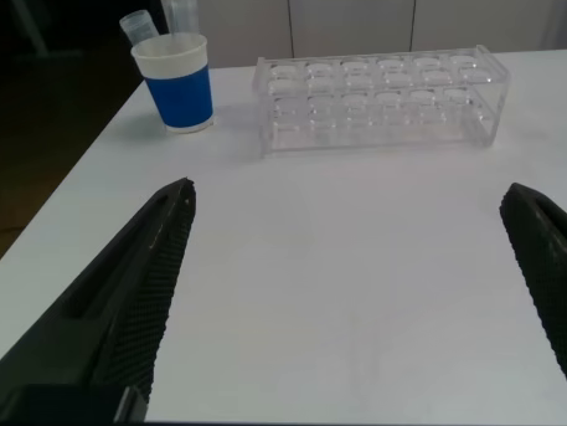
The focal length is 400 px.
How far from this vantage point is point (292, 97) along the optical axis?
37.7cm

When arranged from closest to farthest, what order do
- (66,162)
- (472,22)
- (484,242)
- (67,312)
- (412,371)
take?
(67,312), (412,371), (484,242), (472,22), (66,162)

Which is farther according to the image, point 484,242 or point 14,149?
point 14,149

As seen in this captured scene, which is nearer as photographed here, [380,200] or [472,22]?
[380,200]

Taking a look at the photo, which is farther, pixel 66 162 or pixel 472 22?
pixel 66 162

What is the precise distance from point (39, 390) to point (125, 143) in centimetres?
43.8

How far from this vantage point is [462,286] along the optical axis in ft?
0.88

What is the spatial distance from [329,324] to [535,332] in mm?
128

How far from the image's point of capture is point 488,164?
0.37 meters

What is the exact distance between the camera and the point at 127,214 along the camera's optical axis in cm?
36.9

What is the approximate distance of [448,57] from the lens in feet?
1.31

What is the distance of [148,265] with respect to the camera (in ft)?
0.29

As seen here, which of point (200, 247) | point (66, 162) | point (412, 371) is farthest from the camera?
point (66, 162)

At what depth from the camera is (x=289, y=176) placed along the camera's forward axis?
1.260ft

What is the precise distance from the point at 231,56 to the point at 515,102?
1002mm

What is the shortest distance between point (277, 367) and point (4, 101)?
3.00 m

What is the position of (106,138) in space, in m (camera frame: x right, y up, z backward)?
(-0.205, 0.087, -0.479)

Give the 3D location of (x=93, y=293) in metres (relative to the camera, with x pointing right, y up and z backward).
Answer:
(-0.038, -0.016, -0.083)

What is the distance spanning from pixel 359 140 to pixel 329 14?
1.04 meters

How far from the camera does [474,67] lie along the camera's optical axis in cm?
37.7

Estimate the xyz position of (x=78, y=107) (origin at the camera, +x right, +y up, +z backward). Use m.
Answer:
(-1.186, 0.615, -2.404)

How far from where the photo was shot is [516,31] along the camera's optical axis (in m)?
1.04

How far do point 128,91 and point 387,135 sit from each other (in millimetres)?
2446
